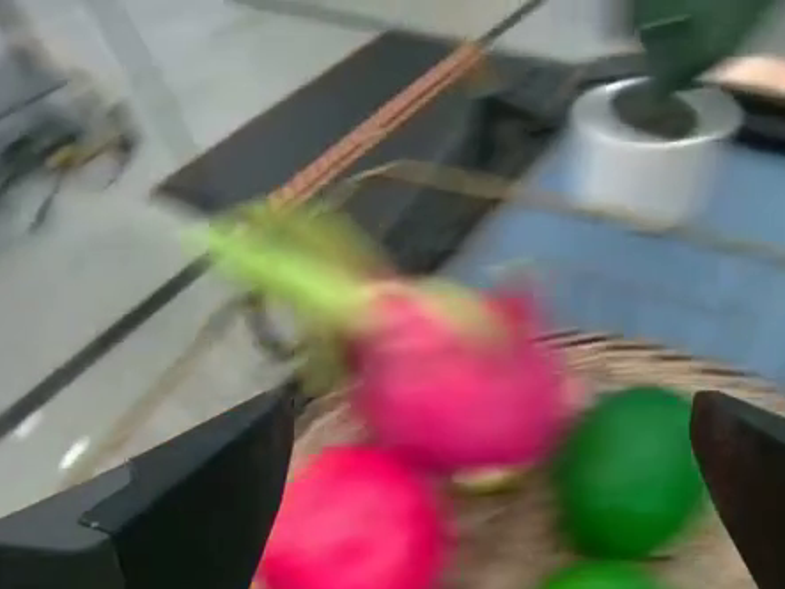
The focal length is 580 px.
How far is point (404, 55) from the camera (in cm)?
248.4
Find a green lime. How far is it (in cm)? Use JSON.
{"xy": [626, 472], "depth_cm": 23.1}
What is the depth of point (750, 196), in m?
0.442
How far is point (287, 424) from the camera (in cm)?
10.4
